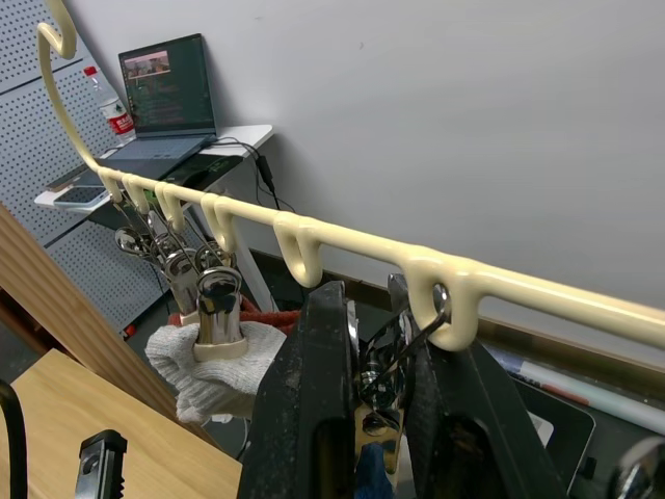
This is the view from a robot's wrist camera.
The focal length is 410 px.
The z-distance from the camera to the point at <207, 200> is 0.117 metres.
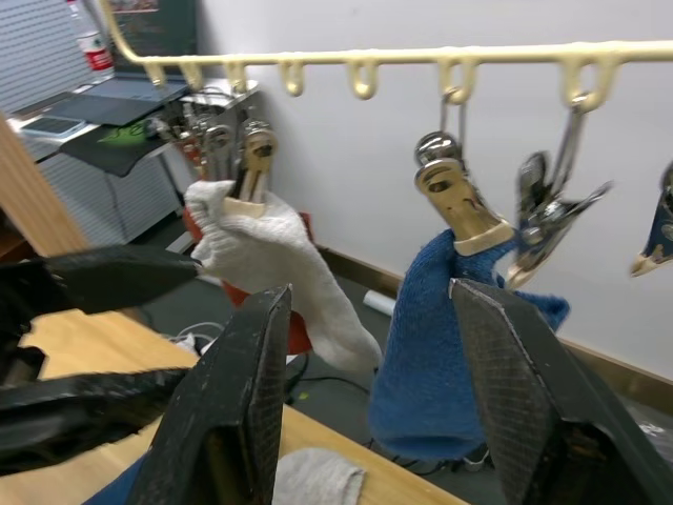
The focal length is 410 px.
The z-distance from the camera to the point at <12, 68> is 1.174 metres.
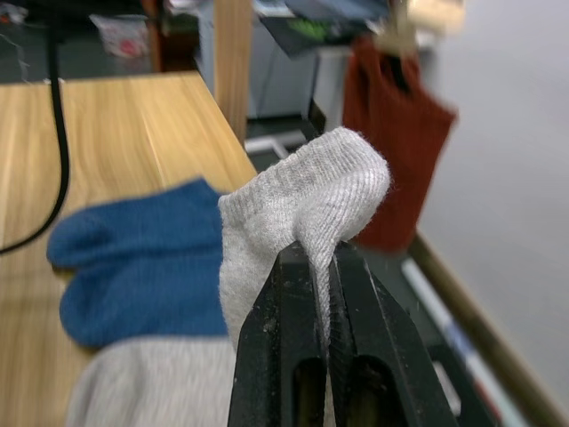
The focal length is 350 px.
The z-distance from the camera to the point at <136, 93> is 0.529 metres.
